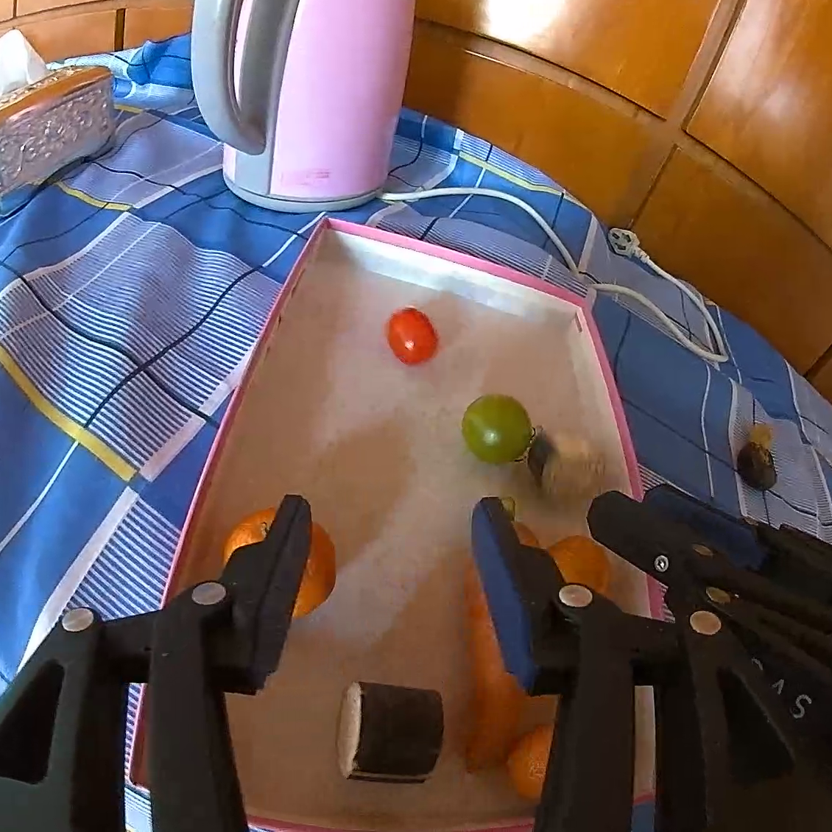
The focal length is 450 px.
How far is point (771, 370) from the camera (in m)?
0.390
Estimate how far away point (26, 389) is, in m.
0.172
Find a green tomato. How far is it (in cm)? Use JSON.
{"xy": [497, 429], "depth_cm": 19.8}
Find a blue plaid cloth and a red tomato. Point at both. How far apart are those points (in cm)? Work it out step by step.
Blue plaid cloth: at (48, 347), depth ≈ 19.2 cm
Red tomato: at (412, 336), depth ≈ 23.1 cm
Gap across the image ≈ 19.5 cm
Depth gap = 23.1 − 19.2 = 3.9 cm
Total distance = √(gap across the image² + depth gap²) = √(19.5² + 3.9²) = 19.9 cm
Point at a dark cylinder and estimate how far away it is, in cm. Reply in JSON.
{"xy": [392, 731], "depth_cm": 9.8}
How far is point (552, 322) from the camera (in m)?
0.295
